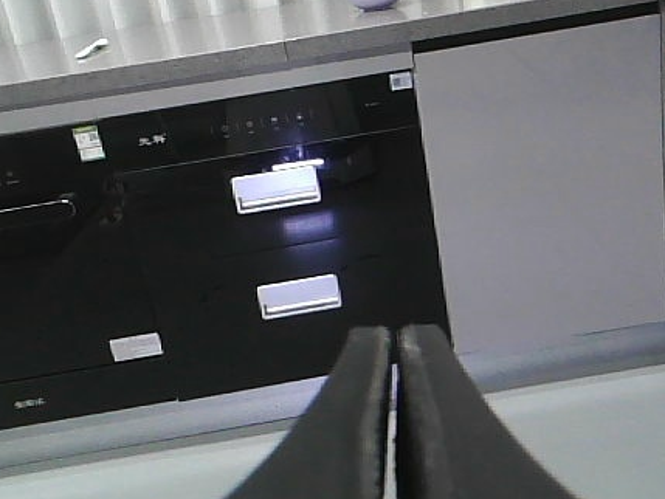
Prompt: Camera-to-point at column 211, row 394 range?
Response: about 172 centimeters

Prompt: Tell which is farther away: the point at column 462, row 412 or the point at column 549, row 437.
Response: the point at column 549, row 437

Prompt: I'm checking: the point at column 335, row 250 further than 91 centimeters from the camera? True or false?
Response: true

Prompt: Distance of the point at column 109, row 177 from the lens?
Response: about 151 centimeters

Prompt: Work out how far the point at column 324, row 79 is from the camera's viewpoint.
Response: about 142 centimeters

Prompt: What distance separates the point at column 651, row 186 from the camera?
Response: about 150 centimeters

